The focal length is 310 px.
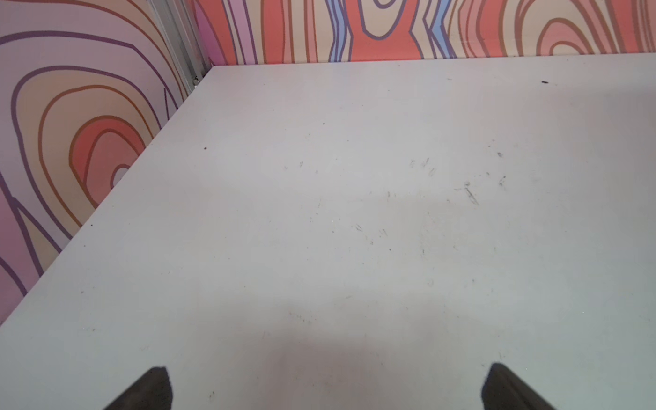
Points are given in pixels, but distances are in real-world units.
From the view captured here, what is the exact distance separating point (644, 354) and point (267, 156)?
0.887ft

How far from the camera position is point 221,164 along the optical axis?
0.942ft

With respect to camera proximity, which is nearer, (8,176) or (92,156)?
(8,176)

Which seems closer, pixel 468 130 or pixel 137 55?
pixel 468 130

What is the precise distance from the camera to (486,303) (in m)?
0.180

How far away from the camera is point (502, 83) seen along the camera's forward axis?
12.83 inches

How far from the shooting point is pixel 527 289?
18.3cm

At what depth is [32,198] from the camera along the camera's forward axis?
0.275 m

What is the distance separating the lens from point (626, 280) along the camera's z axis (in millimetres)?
180

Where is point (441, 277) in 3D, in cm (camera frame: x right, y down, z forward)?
(6.9, 4.2, 19.3)

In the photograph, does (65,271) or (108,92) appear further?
(108,92)

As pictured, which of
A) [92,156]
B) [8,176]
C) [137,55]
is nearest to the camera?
[8,176]

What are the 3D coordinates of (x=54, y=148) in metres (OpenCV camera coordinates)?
(-0.259, -0.050, 0.292)

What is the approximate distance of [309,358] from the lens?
6.67 inches

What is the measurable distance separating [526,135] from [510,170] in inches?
1.83

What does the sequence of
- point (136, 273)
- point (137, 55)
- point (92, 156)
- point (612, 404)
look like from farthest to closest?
point (137, 55) → point (92, 156) → point (136, 273) → point (612, 404)

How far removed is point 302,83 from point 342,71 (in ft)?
0.163

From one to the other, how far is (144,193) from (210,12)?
279 millimetres

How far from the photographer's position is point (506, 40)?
38.4 centimetres

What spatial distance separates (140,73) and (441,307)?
414 mm

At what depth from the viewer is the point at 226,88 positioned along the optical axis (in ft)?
1.263

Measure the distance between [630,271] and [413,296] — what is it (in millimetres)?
124

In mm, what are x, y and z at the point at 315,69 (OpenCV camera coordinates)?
(-16, -156, 390)
